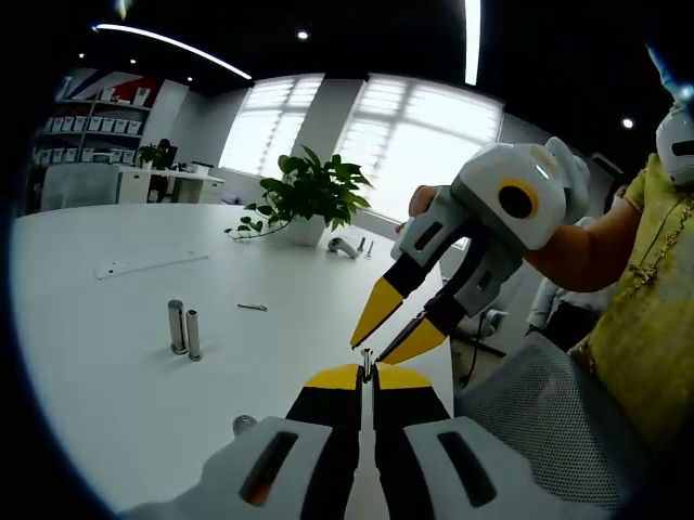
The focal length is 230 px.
Operator: Camera distance of the loose cotter pin located at <252, 309>?
A: 0.3 metres
B: 0.7 metres
Robot: A
Operator: Is the metal pins located at <194, 336> nearer to the camera than the spot at pixel <466, 172>, or the other way round?
A: the metal pins located at <194, 336>
B: the spot at pixel <466, 172>
Robot: B
Operator: How far is the spot at pixel <365, 115> from me, looking through this camera?
A: 2.3 metres
B: 9.1 metres
C: 5.8 metres
D: 3.6 metres
Robot: A
Operator: What is the depth value of the spot at pixel <228, 102>?
A: 6.3 metres
B: 1.4 metres
C: 3.0 metres
Robot: C
Operator: Q: distance between the metal pins located at <194, 336> and the spot at pixel <243, 168>?
A: 21.9 metres
B: 3.7 metres
C: 6.7 metres
D: 12.1 metres
Robot: B
